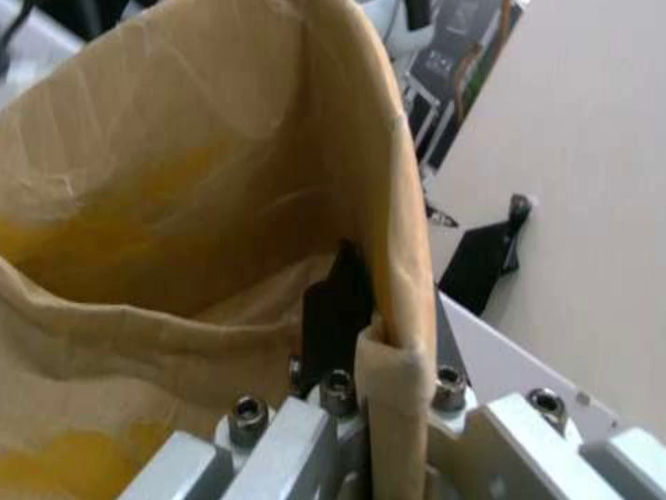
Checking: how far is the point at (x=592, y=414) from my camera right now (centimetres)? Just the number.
107.2
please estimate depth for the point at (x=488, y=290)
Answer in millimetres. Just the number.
1544
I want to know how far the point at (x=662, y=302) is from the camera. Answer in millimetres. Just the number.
1147
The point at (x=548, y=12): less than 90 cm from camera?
nope
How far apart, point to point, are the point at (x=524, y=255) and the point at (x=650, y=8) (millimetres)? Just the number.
660
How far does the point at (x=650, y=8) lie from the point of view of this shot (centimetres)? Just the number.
142.5
